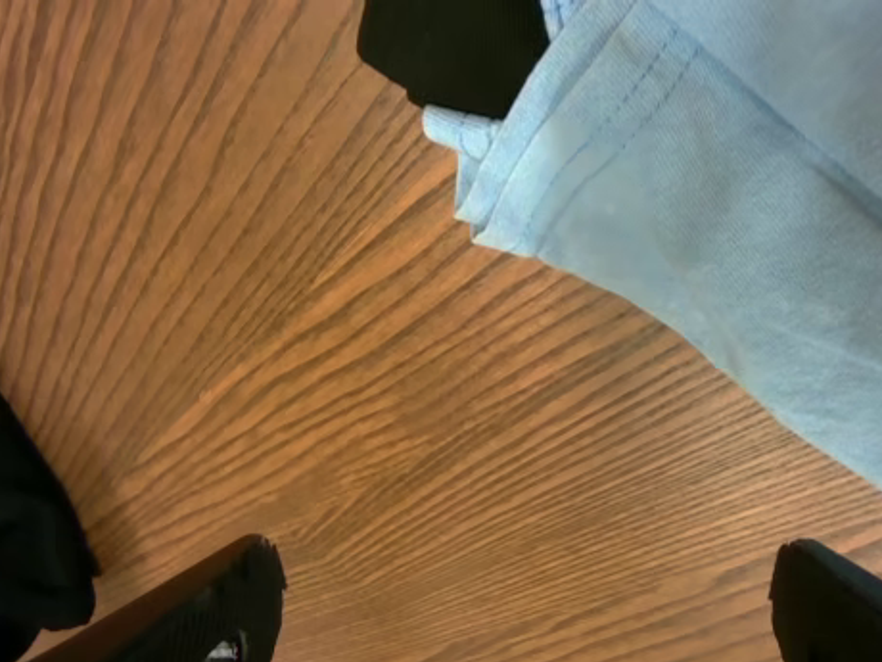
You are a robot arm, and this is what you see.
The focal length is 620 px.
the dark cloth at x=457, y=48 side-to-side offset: left 0.6in
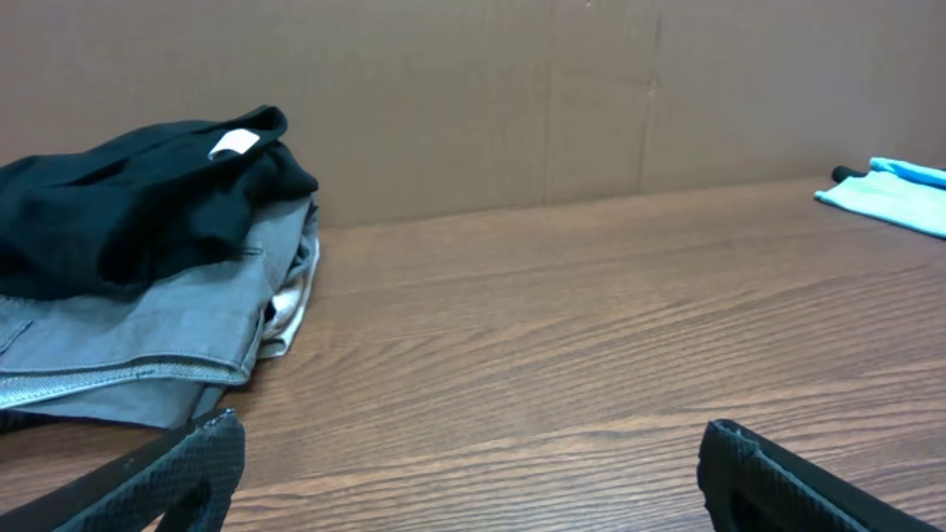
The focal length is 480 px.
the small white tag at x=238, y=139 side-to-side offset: left 7.0in
